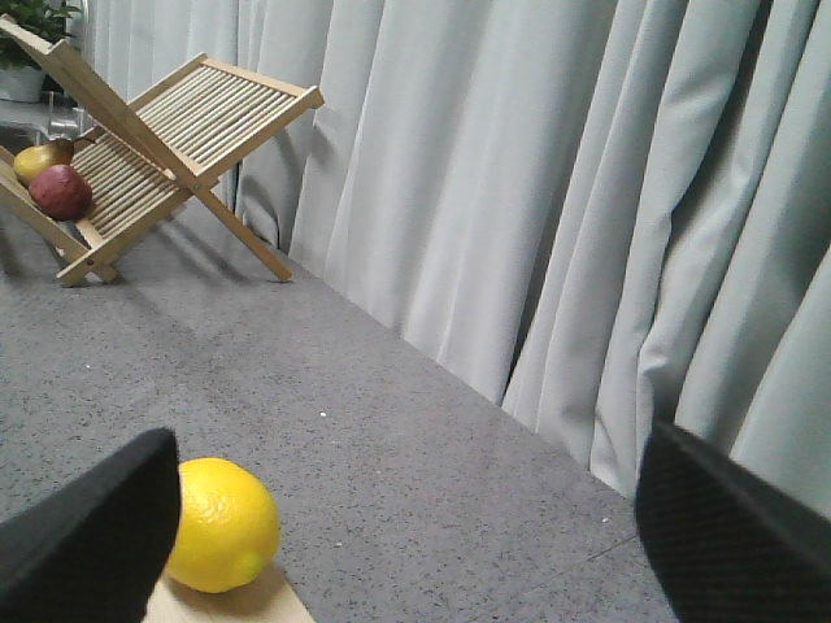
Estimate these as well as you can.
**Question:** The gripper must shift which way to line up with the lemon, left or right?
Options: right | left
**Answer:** left

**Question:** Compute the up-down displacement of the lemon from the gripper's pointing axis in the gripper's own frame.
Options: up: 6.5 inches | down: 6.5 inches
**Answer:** down: 6.5 inches

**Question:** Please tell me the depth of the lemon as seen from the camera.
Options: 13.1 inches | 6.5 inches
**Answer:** 13.1 inches

